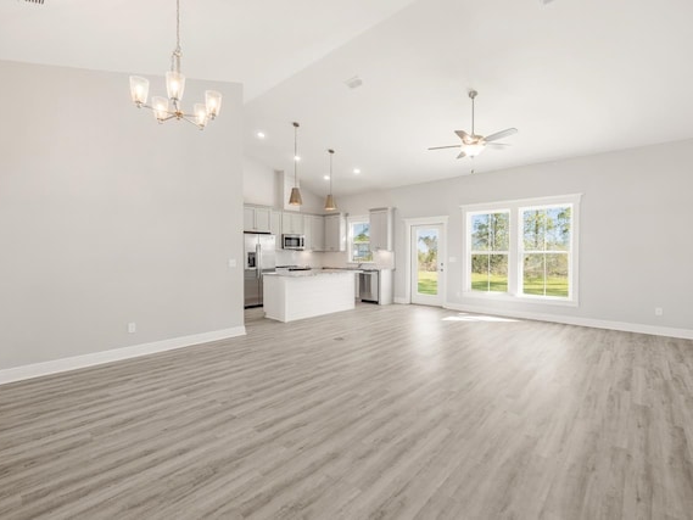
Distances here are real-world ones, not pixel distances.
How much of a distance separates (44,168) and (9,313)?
156 centimetres

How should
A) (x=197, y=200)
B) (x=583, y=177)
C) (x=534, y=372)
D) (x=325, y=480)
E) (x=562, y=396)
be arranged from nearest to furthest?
(x=325, y=480) → (x=562, y=396) → (x=534, y=372) → (x=197, y=200) → (x=583, y=177)

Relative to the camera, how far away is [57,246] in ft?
11.5

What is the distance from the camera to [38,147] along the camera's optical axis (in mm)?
3386

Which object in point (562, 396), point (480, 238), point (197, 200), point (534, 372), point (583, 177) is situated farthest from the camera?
point (480, 238)

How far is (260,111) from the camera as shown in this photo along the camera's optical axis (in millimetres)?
6100

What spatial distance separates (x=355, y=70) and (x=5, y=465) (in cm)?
523

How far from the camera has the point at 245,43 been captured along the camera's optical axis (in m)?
3.74

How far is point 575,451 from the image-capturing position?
223cm

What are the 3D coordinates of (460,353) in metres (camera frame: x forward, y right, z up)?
(4.30, 1.45, -1.20)

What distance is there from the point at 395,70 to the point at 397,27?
68 centimetres

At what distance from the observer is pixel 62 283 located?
3.54 meters

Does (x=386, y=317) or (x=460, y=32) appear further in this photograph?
(x=386, y=317)

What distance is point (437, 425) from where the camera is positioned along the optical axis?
2516mm

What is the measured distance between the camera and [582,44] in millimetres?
3694

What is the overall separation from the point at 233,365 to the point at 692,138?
23.6 feet

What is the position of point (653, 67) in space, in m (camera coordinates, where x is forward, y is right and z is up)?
(3.91, 3.46, 2.18)

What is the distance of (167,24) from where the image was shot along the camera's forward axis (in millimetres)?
3218

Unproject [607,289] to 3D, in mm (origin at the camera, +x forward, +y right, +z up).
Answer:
(5765, 4365, -495)

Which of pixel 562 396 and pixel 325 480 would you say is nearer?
pixel 325 480

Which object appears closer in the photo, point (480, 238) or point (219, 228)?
point (219, 228)

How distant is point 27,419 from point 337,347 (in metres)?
3.14

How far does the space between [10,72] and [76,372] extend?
10.5ft
